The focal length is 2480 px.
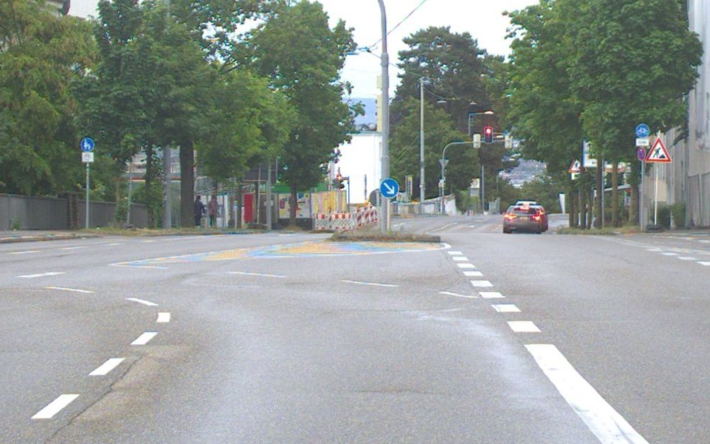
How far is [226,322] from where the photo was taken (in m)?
23.5

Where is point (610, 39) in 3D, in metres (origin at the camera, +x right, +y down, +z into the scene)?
(7.97, -5.66, 77.02)

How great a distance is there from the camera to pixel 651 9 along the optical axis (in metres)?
75.4

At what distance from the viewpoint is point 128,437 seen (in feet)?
44.7

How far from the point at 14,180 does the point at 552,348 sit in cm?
5507

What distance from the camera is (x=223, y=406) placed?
1542cm

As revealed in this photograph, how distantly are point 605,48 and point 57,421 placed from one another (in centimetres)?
6357

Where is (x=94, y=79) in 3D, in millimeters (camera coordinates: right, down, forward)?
(-8178, -4460, 77965)

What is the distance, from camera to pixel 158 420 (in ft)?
47.6

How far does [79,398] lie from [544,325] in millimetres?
8031

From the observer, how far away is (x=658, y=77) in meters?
75.4

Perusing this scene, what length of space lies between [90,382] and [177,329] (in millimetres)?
5476

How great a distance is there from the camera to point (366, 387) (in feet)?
54.5

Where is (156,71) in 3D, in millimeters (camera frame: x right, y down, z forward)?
(-6240, -4693, 77941)

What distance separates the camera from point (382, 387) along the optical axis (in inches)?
660

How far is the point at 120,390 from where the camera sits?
54.6 feet

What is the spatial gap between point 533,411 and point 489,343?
5764mm
